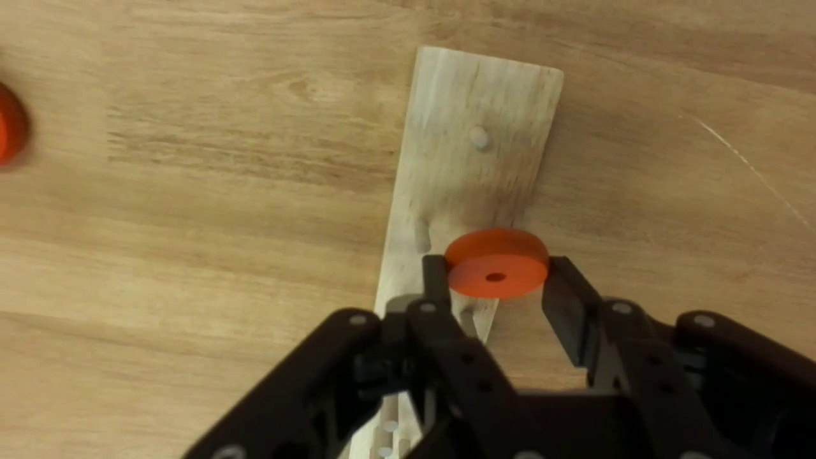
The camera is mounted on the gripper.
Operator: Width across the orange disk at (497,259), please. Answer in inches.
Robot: Roughly 1.4 inches.
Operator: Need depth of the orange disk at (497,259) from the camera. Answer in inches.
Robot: Roughly 6.1 inches.
